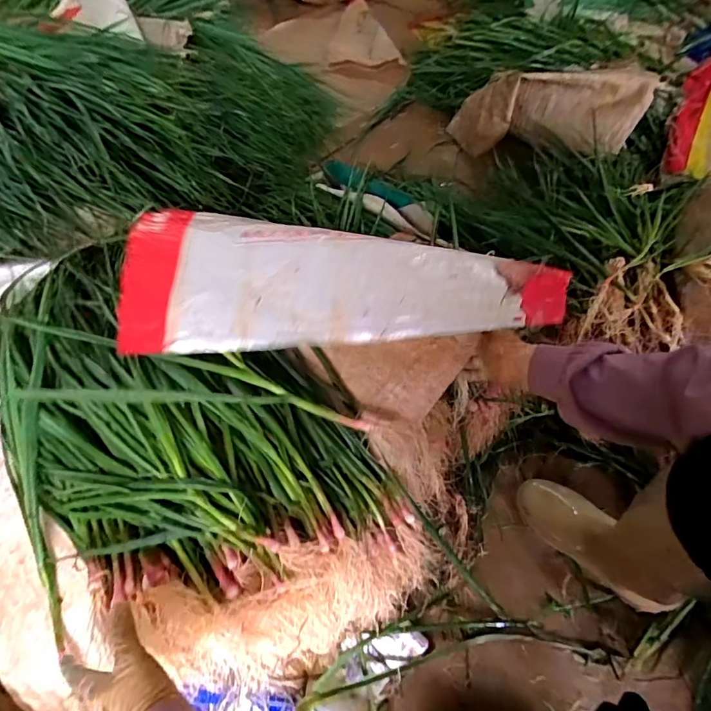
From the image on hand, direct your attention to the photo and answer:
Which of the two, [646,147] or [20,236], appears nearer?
[20,236]

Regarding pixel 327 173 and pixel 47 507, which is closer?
pixel 47 507

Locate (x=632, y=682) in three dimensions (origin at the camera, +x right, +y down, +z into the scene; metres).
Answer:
(0.368, 0.435, 0.617)

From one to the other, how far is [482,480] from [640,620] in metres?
0.277

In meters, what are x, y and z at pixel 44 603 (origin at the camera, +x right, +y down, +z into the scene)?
(-0.393, 0.313, 0.587)

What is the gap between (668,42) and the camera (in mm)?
1398

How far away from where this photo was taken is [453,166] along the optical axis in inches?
49.03

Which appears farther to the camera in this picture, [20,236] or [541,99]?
[541,99]

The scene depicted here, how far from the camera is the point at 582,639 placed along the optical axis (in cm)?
64.3

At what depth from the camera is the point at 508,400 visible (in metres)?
0.720

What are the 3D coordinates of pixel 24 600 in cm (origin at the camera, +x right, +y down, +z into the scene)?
(-42.3, 31.3, 59.3)

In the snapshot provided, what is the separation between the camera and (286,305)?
60.4 centimetres

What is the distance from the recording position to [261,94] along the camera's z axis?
43.53 inches

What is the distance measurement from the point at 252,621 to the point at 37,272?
0.644m

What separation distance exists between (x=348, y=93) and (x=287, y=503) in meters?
1.323

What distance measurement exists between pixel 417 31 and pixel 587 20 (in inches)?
23.70

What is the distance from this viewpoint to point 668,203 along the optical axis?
0.871 meters

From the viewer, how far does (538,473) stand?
767mm

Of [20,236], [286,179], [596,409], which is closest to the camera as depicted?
[596,409]

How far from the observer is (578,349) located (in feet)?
1.676

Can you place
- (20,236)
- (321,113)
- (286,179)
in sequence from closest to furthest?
(20,236) < (286,179) < (321,113)

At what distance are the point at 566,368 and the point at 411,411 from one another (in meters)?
0.203

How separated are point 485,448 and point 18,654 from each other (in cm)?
67.9
